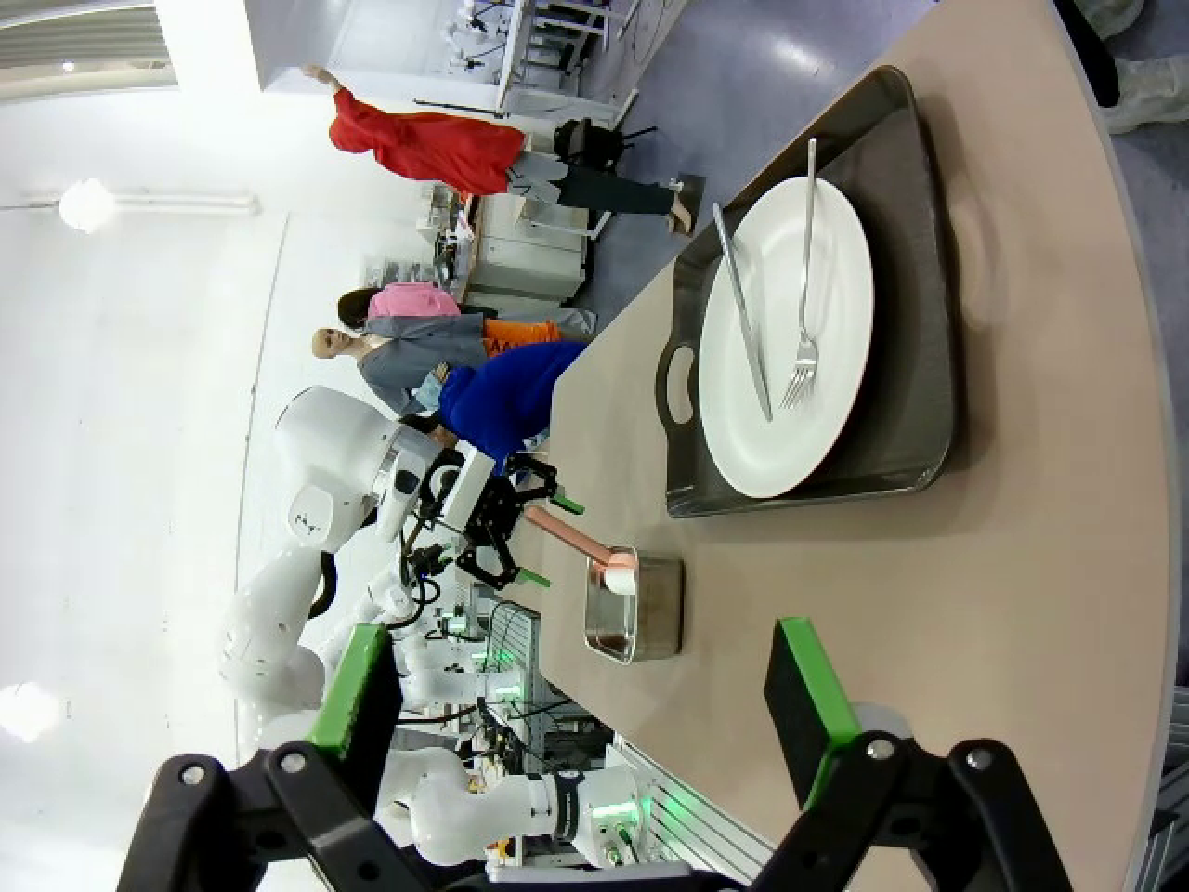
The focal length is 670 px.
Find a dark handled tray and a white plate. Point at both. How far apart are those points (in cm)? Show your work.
Dark handled tray: pixel (894, 445), depth ≈ 39.8 cm
White plate: pixel (762, 456), depth ≈ 53.2 cm
Offset across the image ≈ 5.5 cm
Depth offset = 53.2 - 39.8 = 13.4 cm
Straight-line distance = √(offset across the image² + depth offset²) = √(5.5² + 13.4²) = 14.5 cm
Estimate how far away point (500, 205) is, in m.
4.422
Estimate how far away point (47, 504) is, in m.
3.882
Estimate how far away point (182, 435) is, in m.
4.409
